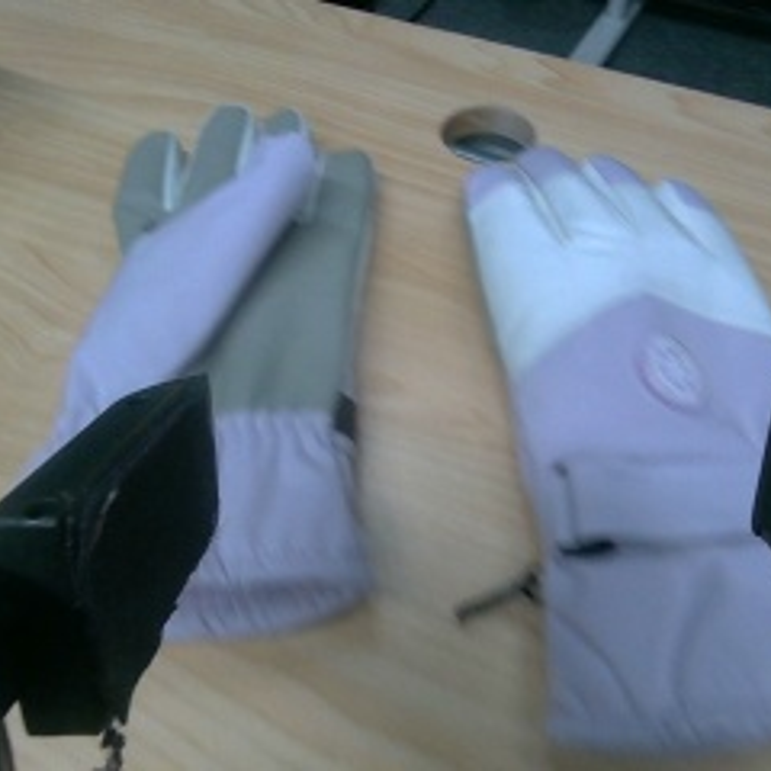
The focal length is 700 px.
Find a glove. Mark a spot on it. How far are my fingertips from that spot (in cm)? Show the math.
Where the fingertips would meet: pixel (471, 425), depth ≈ 11.2 cm
Glove: pixel (229, 303), depth ≈ 25.5 cm
Forward = object depth - fingertip depth = 25.5 - 11.2 = 14.3 cm
Right of the fingertips ≈ -7.7 cm
Down from the fingertips ≈ -3.6 cm
Total distance = √(forward² + right² + down²) = √(14.3² + (-7.7)² + (-3.6)²) = 16.6 cm
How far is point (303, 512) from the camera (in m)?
0.212
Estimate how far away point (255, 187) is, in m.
0.263
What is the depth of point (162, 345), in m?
0.241
